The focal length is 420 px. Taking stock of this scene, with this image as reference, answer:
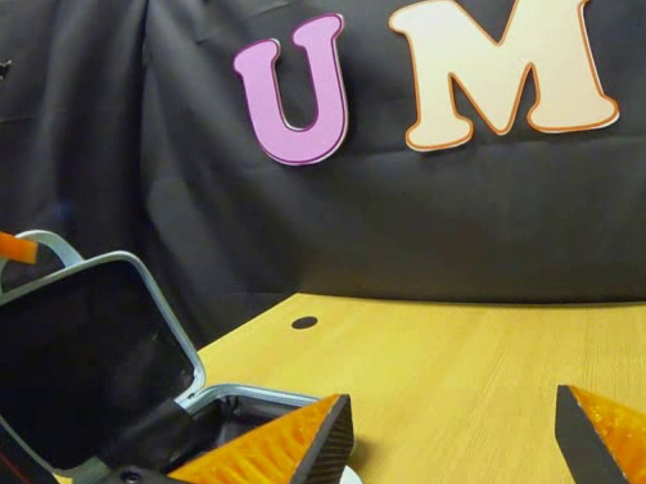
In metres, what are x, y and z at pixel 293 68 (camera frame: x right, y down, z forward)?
(-0.079, -0.386, 0.759)

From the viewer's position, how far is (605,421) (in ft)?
0.315

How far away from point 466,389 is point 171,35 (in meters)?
1.123

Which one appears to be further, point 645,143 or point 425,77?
point 425,77

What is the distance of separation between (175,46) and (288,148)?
0.503 m

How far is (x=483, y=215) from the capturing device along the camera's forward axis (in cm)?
65.3

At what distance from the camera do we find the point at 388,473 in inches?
15.39

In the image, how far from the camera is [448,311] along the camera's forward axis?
0.730 meters

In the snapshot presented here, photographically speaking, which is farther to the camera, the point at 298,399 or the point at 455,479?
the point at 298,399

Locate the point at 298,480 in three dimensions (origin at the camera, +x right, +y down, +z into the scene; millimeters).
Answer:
(-13, 75, 98)

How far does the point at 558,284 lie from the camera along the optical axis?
24.78 inches

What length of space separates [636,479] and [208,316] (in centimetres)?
112.5

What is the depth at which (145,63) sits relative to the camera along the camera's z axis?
986 mm

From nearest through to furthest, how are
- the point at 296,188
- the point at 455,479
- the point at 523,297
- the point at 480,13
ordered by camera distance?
the point at 455,479 < the point at 480,13 < the point at 523,297 < the point at 296,188

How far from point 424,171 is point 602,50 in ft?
1.270

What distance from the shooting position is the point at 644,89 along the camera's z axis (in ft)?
1.468

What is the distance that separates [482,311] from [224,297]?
65.7 centimetres

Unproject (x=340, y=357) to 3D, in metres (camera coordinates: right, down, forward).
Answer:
(0.022, 0.219, 0.667)

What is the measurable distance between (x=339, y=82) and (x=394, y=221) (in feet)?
1.021

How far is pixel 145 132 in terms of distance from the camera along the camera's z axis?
3.337 feet

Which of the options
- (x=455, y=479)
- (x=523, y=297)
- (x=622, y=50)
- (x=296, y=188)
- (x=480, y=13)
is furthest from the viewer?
(x=296, y=188)

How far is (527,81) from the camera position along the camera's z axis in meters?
0.544
